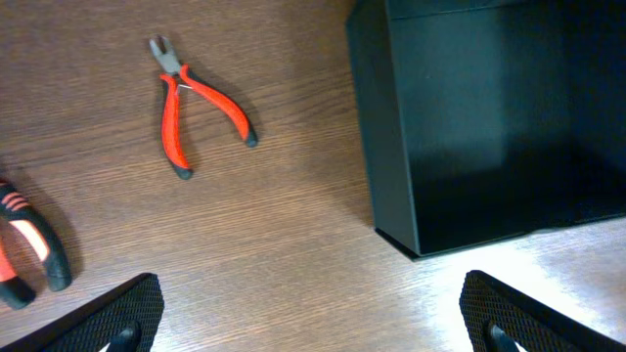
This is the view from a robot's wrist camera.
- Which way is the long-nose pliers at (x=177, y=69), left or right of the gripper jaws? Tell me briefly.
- The answer is left.
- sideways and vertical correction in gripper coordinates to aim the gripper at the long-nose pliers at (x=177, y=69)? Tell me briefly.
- Shift 4.1 inches to the left and 1.5 inches up.
